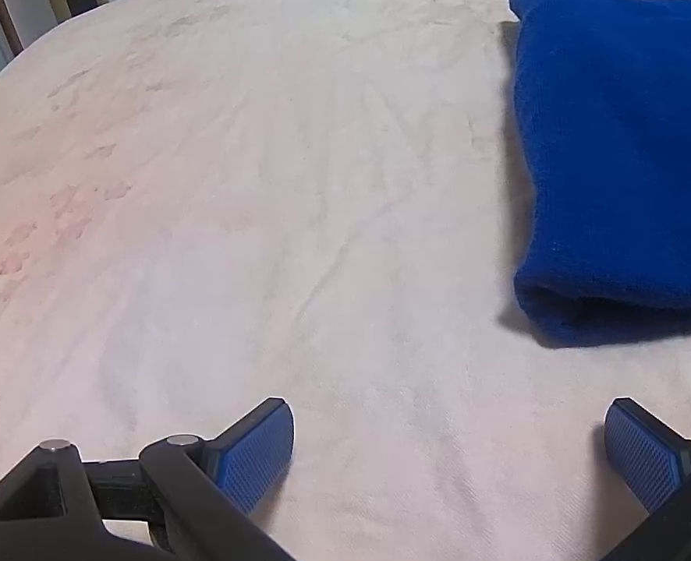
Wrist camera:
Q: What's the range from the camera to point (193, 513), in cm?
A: 7.9 cm
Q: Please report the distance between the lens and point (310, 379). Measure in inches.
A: 7.4 in
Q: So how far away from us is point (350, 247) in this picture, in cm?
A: 23.3 cm
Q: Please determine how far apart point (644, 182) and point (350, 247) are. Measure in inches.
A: 4.5 in
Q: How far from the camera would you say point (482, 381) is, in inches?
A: 6.8 in
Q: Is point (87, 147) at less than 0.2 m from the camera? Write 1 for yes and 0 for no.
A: 0
